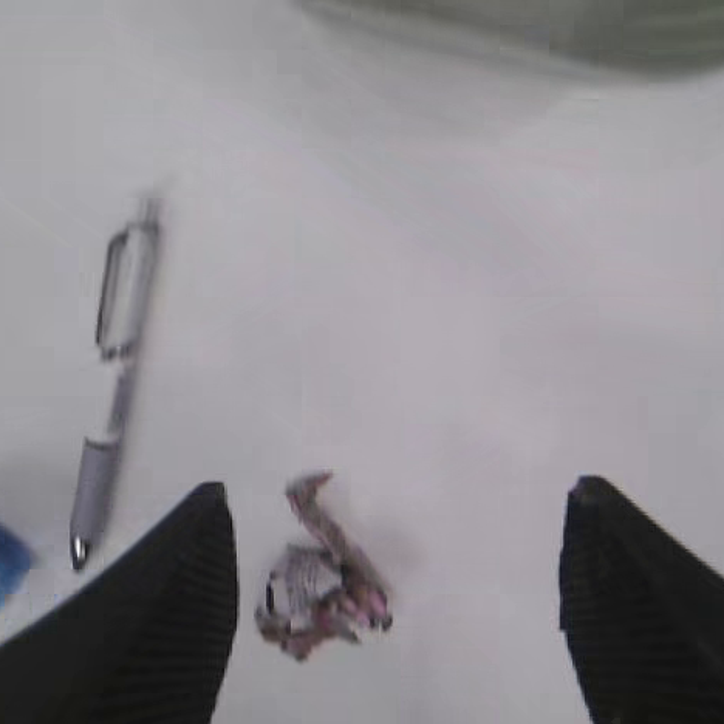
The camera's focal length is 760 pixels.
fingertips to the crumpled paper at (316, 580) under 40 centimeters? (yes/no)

Yes

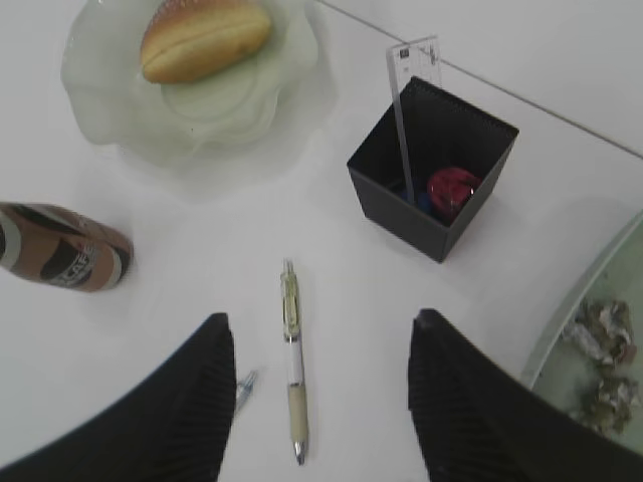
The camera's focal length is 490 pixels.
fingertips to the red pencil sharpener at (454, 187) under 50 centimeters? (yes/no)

Yes

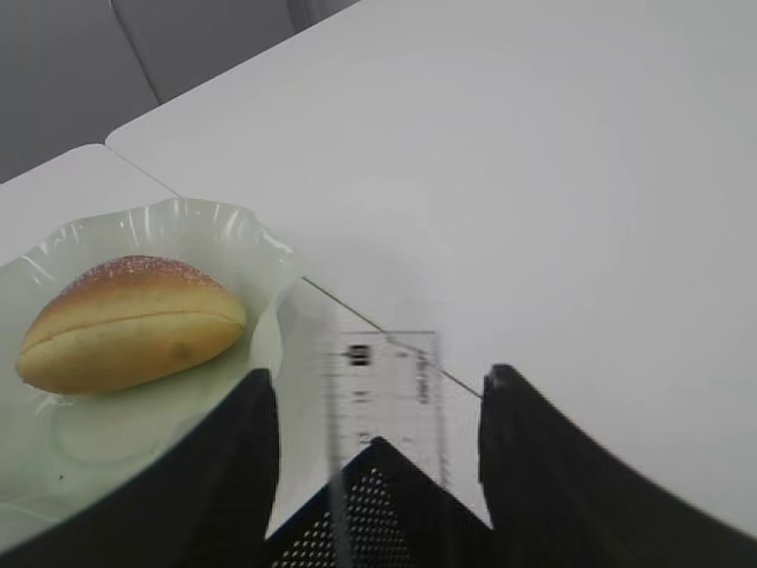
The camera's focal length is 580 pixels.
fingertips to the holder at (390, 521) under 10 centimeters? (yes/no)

Yes

